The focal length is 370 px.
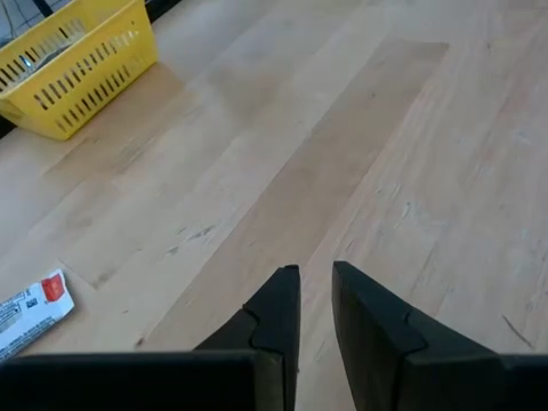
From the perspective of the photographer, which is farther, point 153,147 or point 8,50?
point 8,50

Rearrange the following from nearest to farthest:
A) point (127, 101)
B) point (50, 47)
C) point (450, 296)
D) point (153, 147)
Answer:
point (450, 296) < point (153, 147) < point (127, 101) < point (50, 47)

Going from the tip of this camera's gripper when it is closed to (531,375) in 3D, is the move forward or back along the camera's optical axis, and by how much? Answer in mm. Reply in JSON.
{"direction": "back", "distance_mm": 74}

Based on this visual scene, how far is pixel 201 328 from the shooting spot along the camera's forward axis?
0.576ft

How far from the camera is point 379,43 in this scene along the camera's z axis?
26.4 centimetres

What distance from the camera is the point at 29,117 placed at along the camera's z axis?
0.287m

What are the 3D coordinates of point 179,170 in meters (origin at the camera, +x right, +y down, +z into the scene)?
(-0.063, -0.023, 0.250)

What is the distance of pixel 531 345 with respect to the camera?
0.132m

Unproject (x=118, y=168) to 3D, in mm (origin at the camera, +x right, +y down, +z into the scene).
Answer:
(-114, -27, 272)

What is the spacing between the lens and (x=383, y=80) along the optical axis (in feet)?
0.784

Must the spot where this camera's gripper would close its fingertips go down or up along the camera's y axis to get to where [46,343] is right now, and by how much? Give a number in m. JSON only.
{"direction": "down", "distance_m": 0.053}

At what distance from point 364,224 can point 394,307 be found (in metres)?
0.111

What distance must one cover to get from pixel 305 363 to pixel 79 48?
29.1 cm

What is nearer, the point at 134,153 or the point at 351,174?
the point at 351,174

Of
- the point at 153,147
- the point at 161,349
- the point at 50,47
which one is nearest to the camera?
the point at 161,349

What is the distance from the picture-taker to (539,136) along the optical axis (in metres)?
0.181

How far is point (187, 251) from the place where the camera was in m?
0.206

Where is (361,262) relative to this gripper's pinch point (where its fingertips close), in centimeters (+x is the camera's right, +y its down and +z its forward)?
(2.9, 0.6, 6.3)

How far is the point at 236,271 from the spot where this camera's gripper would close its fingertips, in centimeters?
8.7

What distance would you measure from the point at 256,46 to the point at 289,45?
1.28 inches

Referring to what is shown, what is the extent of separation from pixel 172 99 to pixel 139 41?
7.9 cm

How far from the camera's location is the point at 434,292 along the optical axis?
15.4 centimetres

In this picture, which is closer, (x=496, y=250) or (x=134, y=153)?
(x=496, y=250)

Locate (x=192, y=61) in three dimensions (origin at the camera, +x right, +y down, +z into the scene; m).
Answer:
(-0.073, -0.129, 0.333)

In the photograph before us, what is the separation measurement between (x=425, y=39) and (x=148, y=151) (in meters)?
0.210

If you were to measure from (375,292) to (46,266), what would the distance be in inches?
8.85

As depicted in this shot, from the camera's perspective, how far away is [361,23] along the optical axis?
0.944 ft
